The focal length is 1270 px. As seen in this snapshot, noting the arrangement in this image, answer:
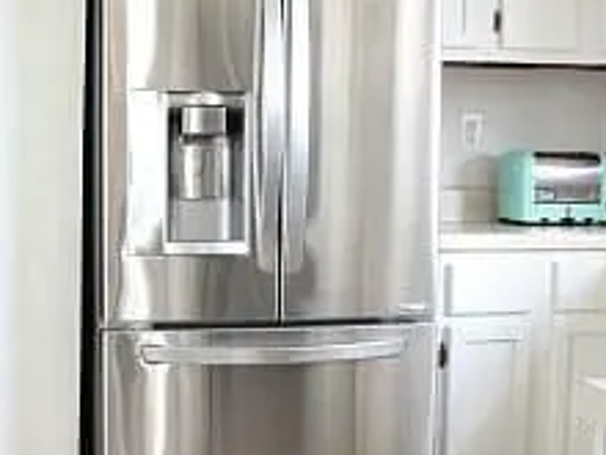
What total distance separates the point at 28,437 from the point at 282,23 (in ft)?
3.93

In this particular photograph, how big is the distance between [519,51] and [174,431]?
1.59 meters

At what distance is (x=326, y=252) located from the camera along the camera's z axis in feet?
10.4

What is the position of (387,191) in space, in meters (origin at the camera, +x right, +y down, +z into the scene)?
(0.21, -0.09, 3.22)

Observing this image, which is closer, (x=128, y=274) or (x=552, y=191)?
(x=128, y=274)

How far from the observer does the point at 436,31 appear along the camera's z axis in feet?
10.7

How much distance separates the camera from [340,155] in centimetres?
317

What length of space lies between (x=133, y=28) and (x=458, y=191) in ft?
4.80

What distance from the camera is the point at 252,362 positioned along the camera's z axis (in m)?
3.12

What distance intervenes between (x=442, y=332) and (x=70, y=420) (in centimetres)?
103

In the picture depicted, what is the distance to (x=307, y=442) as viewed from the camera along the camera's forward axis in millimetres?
3195

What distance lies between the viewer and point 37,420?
3137 mm

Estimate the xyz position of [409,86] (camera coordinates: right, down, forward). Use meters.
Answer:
(0.26, -0.35, 3.23)

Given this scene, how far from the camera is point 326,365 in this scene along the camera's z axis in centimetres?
319

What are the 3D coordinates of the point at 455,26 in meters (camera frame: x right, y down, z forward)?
(0.44, -0.59, 3.79)

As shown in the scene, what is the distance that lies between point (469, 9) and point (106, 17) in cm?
125

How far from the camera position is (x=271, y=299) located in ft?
10.3

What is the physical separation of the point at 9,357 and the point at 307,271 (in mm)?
767

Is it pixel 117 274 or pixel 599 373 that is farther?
pixel 599 373

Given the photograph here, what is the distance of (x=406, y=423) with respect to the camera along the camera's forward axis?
331 cm

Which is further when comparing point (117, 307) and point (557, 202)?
point (557, 202)
